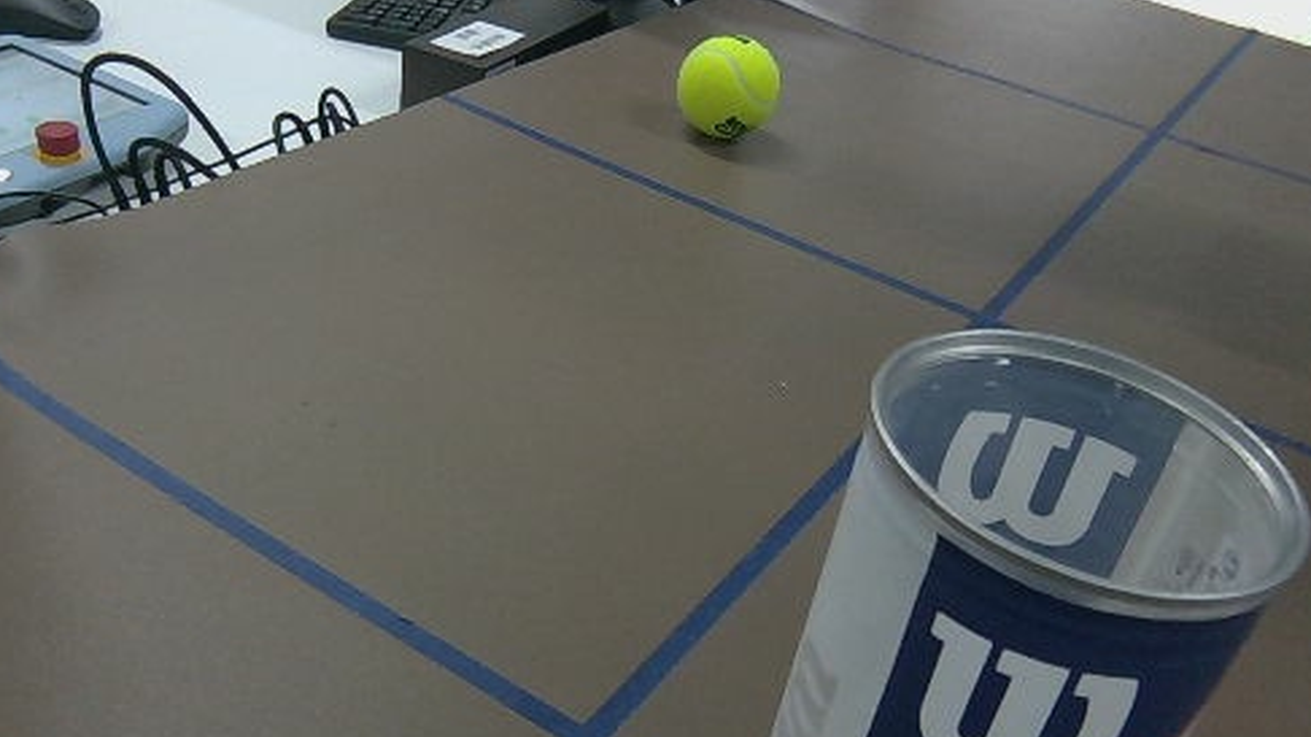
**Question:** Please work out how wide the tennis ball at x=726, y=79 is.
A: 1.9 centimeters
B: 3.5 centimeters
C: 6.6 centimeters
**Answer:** C: 6.6 centimeters

